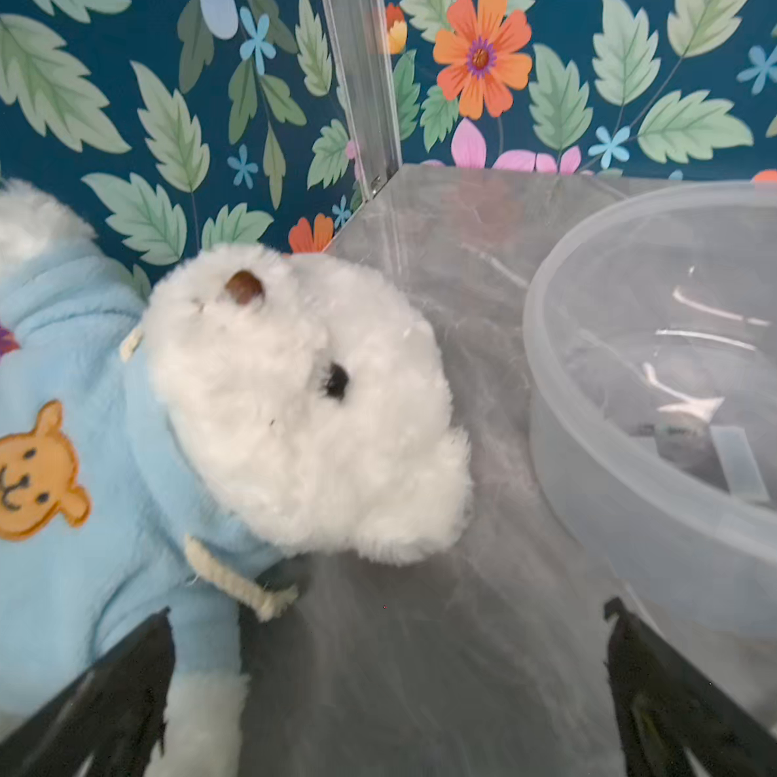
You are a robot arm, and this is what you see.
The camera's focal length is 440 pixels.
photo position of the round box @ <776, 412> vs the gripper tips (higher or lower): higher
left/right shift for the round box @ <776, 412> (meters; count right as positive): 0.175
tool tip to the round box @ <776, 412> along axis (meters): 0.114
